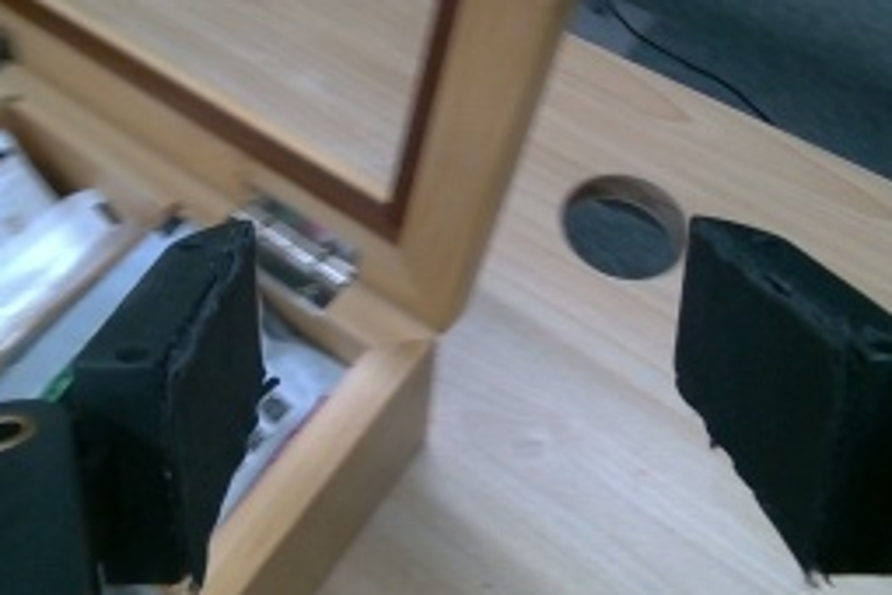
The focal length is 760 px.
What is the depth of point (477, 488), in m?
0.238
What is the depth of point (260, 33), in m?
0.356
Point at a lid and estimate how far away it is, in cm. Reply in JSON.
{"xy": [344, 68], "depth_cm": 34.4}
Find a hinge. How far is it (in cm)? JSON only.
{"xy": [309, 260], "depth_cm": 19.9}
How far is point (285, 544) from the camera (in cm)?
16.4
